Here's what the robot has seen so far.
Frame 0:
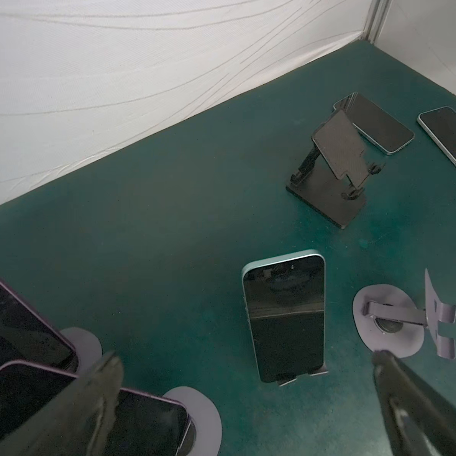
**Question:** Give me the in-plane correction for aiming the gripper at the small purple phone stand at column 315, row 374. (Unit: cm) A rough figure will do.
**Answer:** 8cm right; 17cm down

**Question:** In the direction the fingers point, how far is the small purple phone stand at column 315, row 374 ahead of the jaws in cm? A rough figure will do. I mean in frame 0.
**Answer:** 11cm

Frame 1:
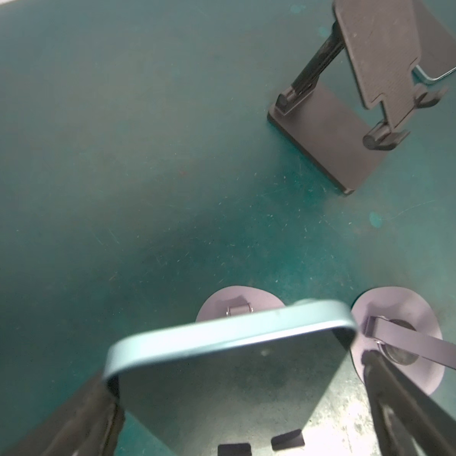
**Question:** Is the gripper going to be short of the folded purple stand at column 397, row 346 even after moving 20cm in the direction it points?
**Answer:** no

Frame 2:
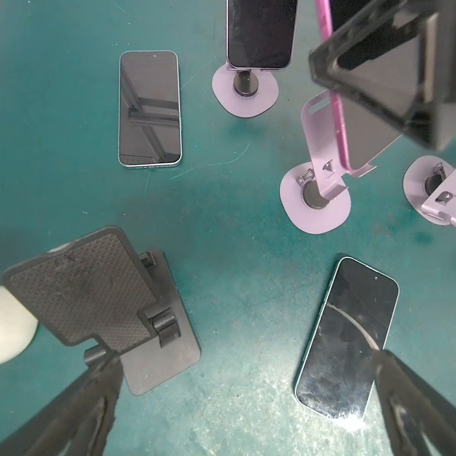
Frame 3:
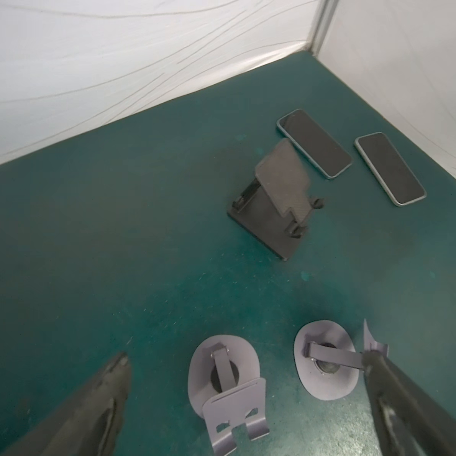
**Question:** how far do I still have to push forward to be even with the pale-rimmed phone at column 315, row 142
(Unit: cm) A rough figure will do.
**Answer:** 43cm

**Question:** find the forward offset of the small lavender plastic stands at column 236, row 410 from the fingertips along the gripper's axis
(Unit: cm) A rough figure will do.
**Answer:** 8cm

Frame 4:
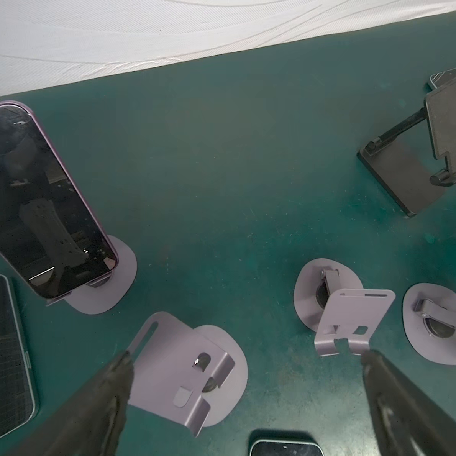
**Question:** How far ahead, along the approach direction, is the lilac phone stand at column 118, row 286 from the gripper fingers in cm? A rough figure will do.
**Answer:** 18cm

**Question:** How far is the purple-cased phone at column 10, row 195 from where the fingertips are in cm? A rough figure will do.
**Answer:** 21cm

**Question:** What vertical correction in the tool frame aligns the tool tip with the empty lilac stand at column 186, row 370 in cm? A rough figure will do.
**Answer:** 10cm down

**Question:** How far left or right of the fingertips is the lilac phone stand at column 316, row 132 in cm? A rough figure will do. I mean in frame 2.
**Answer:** 6cm right

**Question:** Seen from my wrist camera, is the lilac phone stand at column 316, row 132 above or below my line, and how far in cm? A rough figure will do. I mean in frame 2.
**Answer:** 5cm up

